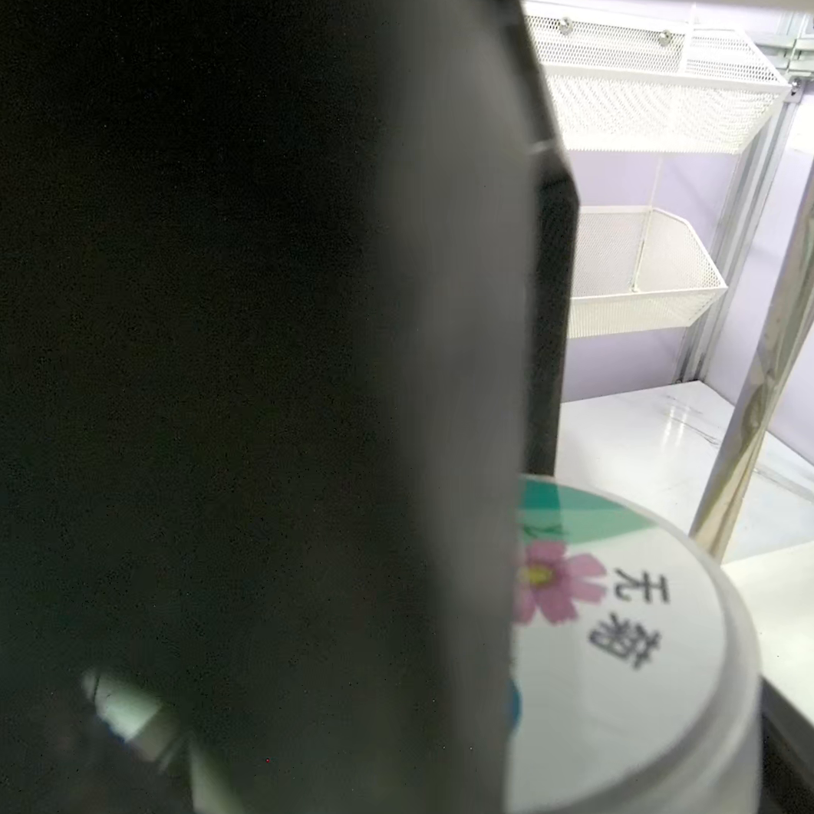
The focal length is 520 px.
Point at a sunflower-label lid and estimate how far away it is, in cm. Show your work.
Position in the image: (621, 629)
Endpoints: (513, 648), (722, 658)
Span in the image = sqrt((722 - 513)^2 + (658 - 648)^2) = 209 px
Physical span ≈ 2.5 cm
Distance = focal length * physical span / span in the image = 520 * 2.5 / 209 = 6.2 cm
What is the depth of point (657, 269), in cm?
59.9
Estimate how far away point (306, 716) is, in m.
0.046
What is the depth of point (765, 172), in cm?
64.8
